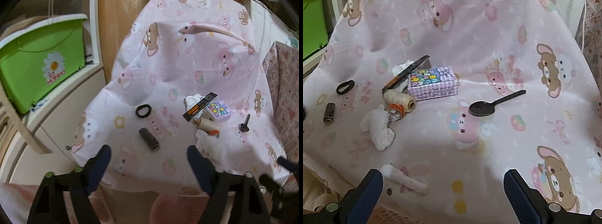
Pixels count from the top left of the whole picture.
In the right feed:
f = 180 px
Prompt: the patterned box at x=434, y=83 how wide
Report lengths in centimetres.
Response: 7.3 centimetres

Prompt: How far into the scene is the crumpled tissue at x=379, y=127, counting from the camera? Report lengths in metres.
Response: 0.204 metres

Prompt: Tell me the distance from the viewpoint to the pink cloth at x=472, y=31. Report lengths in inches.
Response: 9.3 inches

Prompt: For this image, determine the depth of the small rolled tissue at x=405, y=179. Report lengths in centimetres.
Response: 17.0 centimetres

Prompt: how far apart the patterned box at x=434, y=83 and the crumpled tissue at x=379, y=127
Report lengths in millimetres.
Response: 101 millimetres

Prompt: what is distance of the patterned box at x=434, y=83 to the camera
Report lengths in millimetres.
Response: 250 millimetres

